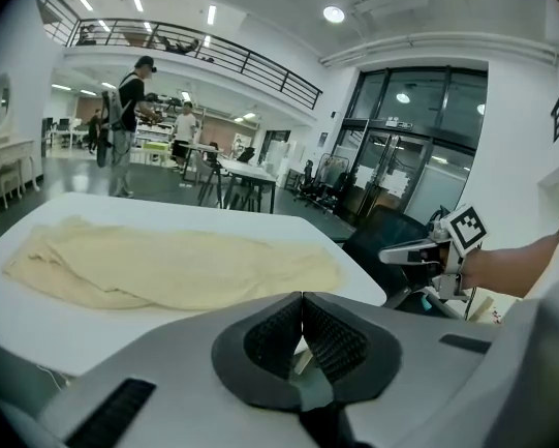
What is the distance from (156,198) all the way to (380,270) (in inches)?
115.50

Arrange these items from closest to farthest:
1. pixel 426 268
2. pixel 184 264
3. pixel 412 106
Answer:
pixel 426 268
pixel 184 264
pixel 412 106

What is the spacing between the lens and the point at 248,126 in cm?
619.8

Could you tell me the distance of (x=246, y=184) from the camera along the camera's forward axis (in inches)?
90.86

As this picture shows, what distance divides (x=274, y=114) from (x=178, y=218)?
223.98 inches

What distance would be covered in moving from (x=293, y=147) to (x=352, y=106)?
91.99 inches

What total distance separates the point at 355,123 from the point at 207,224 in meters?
4.709

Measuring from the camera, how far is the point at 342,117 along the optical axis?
3837 mm

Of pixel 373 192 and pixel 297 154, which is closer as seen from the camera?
pixel 373 192

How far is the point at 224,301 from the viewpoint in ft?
0.945

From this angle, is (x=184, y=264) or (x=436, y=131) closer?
(x=184, y=264)

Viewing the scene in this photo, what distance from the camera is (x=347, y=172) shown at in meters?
3.621

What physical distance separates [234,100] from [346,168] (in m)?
4.265

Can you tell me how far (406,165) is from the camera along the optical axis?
2533 mm

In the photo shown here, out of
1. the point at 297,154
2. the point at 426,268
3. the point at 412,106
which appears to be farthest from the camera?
the point at 297,154

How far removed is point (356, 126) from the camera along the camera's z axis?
3.531 metres

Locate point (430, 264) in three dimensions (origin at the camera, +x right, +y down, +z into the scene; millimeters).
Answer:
(252, 74, 191)

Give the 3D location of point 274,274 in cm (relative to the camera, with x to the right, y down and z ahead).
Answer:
(-1.5, 13.2, 40.1)

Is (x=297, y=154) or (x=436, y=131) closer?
(x=436, y=131)

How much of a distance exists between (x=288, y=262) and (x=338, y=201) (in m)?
4.034

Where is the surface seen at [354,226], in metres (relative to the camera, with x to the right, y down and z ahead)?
(1.900, 0.067, 3.669)

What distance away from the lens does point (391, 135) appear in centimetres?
273.8

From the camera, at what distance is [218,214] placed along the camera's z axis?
0.635 metres
